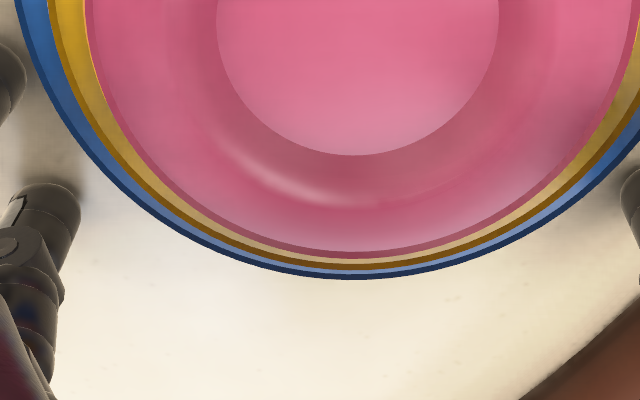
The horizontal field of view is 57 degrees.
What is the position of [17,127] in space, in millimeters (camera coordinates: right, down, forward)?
(-71, -17, 139)

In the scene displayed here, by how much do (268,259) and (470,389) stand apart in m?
0.094

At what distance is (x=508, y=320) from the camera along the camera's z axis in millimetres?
176

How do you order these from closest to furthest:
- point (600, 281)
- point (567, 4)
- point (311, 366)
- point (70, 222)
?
point (567, 4) < point (70, 222) < point (600, 281) < point (311, 366)

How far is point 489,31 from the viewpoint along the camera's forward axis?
0.107m

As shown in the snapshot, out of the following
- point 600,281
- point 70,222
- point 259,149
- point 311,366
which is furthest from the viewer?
point 311,366

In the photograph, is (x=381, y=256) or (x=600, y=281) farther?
(x=600, y=281)

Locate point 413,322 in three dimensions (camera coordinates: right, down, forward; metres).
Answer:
(0.028, 0.036, 0.177)

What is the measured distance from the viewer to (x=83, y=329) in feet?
0.599

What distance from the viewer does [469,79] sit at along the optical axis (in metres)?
0.113

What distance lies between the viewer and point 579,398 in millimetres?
183

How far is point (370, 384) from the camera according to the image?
19.6 centimetres

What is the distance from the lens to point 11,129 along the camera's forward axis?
0.140m

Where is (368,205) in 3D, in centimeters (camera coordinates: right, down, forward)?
(1.0, 0.1, 12.2)

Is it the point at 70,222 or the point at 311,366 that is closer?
the point at 70,222

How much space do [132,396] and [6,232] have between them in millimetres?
96

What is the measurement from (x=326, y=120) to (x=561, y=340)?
11.1cm

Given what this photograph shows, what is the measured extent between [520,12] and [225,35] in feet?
0.171

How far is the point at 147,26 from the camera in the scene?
0.100 meters

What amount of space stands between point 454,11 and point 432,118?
0.85 inches

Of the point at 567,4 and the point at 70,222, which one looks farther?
the point at 70,222

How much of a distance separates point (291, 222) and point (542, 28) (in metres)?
0.060

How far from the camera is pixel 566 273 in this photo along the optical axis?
0.163 metres
